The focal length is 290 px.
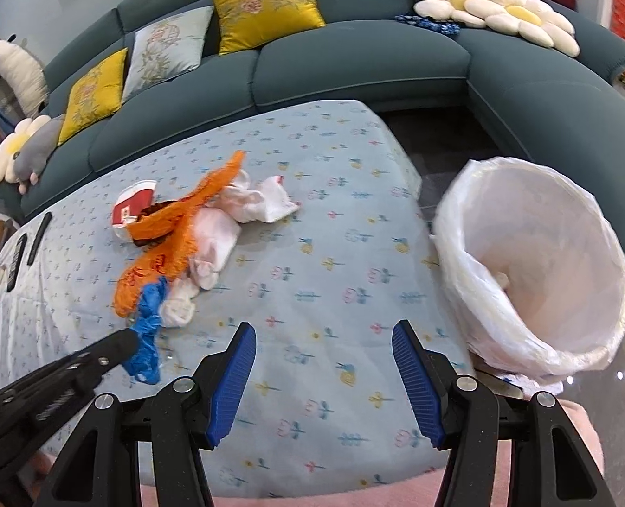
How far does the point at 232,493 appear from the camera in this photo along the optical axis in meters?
0.18

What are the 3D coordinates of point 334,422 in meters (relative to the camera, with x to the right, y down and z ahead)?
(0.017, 0.137, 0.204)

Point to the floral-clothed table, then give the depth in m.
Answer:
(322, 233), 0.306 m

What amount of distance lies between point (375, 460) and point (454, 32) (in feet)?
3.98

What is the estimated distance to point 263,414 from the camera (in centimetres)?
21.8

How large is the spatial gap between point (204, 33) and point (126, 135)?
559 mm

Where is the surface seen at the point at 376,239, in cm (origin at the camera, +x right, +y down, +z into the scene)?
(6.5, -1.4, 28.9)

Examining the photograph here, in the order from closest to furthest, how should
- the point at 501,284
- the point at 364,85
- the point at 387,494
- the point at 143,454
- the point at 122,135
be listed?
the point at 387,494
the point at 143,454
the point at 501,284
the point at 364,85
the point at 122,135

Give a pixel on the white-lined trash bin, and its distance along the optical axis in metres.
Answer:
[530, 270], 0.358 metres

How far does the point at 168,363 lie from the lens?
25.8 cm

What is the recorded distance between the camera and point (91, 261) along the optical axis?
37.4 cm

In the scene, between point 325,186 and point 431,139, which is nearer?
point 325,186

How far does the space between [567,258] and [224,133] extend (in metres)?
0.58

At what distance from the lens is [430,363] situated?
84 millimetres

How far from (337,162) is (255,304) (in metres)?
0.21

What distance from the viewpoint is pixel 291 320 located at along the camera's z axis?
0.26m

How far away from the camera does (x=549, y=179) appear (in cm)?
26.3

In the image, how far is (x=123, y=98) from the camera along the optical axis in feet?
3.09

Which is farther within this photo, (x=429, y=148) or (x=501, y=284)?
(x=429, y=148)
